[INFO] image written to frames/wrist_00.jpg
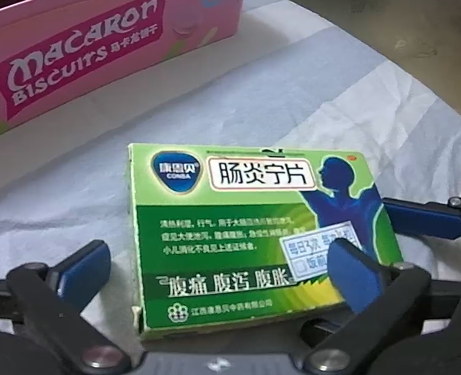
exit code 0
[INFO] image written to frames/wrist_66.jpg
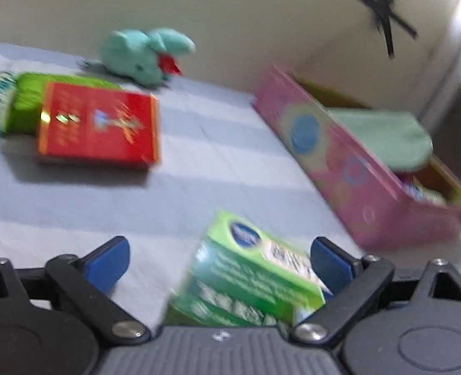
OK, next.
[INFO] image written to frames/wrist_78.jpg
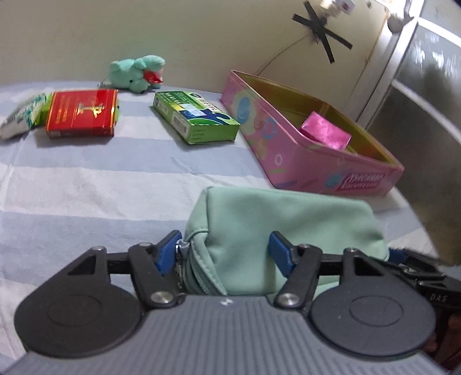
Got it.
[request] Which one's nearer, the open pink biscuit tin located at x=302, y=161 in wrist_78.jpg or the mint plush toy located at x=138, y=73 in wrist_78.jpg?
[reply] Closer: the open pink biscuit tin
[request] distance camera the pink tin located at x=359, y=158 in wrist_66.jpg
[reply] Somewhere near 28.4 centimetres.
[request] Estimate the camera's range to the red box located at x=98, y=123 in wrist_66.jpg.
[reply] About 19.0 centimetres.
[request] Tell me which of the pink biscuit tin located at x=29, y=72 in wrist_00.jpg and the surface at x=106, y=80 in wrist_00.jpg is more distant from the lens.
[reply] The farther one is the surface at x=106, y=80 in wrist_00.jpg.
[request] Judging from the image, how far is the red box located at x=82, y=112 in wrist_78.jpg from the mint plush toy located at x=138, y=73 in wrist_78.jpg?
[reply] I get 17.2 centimetres.
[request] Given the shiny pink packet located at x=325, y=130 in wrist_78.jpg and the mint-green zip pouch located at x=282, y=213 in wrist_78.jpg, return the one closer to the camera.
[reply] The mint-green zip pouch, by the look of it.
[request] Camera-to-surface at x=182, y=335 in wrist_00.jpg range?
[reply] 13.8 centimetres or so.
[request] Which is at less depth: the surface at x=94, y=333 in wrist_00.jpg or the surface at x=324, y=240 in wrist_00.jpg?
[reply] Closer: the surface at x=94, y=333 in wrist_00.jpg
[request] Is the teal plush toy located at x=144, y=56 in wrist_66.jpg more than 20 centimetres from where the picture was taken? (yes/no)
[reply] yes
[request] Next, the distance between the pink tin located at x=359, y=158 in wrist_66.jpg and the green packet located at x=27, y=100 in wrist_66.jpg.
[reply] Around 29.7 centimetres, point to point.
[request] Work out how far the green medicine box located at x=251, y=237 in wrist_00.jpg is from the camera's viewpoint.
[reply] It's about 15.1 centimetres away.
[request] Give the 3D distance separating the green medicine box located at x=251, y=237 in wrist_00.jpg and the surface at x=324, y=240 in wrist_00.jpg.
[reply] Around 3.5 centimetres, point to point.
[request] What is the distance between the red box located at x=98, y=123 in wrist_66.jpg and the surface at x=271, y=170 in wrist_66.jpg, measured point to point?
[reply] Roughly 18.5 centimetres in a straight line.
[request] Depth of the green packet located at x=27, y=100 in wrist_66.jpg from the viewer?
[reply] It's about 18.6 centimetres away.
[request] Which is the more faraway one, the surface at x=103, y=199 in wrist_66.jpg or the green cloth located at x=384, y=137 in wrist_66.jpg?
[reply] The green cloth located at x=384, y=137 in wrist_66.jpg, I'd say.
